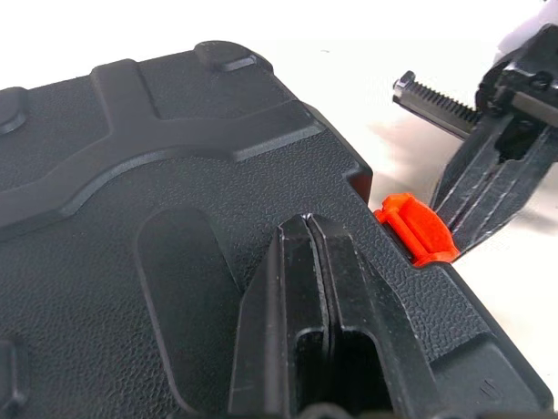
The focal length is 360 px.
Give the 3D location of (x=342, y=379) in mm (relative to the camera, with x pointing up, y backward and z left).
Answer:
(-29, -61, -11)

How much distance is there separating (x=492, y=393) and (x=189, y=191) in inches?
3.55

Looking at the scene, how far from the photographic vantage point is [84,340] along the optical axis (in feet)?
0.27

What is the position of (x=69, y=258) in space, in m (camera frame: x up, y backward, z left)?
(-0.013, -0.095, 0.056)

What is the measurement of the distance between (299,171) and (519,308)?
0.11 m

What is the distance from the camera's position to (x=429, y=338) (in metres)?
0.09

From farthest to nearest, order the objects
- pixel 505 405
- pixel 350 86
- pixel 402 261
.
pixel 350 86
pixel 402 261
pixel 505 405

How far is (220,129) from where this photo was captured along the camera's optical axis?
0.12m

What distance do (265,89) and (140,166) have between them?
56 millimetres

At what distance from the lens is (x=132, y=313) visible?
0.281 ft

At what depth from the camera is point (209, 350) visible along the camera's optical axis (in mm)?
80

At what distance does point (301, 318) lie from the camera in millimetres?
59

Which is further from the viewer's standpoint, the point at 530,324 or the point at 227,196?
the point at 530,324

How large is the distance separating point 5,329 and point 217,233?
0.06 m

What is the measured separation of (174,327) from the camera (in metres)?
0.08

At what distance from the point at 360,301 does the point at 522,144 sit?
10.4 cm

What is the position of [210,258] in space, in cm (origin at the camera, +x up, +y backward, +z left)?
(-1.3, -9.4, 1.8)

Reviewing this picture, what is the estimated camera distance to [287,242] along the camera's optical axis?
3.27 inches

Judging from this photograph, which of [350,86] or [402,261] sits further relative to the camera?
[350,86]

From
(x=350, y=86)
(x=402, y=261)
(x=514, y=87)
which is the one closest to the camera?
(x=402, y=261)

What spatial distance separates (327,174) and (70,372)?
8.5cm

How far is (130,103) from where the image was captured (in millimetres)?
133

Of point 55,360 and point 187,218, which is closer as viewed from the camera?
point 55,360
